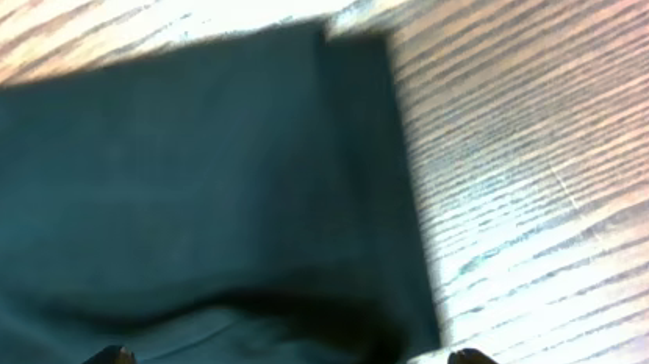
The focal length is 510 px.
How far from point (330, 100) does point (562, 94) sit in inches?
2.95

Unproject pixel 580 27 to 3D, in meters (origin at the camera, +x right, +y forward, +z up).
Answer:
(0.078, 0.161, 0.048)

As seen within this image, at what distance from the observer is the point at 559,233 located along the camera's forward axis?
0.617 feet

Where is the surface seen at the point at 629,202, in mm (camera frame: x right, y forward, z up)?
(105, 182, -7)

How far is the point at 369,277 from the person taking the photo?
20.1 centimetres

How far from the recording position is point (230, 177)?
0.187m

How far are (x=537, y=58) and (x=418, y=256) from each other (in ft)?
0.265

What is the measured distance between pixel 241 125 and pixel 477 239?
9.6 centimetres

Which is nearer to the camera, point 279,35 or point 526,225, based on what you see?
point 279,35

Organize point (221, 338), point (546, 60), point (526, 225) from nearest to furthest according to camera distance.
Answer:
point (546, 60) → point (526, 225) → point (221, 338)

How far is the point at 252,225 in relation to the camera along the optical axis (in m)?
0.194

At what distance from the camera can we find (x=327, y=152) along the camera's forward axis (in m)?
0.182

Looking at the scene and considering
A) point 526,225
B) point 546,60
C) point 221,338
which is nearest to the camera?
point 546,60

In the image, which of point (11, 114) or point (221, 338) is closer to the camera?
point (11, 114)

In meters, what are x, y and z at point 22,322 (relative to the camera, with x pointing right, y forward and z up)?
(-0.132, 0.211, -0.062)

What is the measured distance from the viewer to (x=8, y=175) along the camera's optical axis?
0.190 m

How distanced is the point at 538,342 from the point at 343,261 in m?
0.085

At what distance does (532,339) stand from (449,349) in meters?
0.032

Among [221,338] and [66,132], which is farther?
[221,338]

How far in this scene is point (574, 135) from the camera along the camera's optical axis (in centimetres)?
17.4

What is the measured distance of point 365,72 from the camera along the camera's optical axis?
0.559 ft

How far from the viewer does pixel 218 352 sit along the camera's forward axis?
21.2 cm

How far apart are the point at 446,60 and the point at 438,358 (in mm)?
123
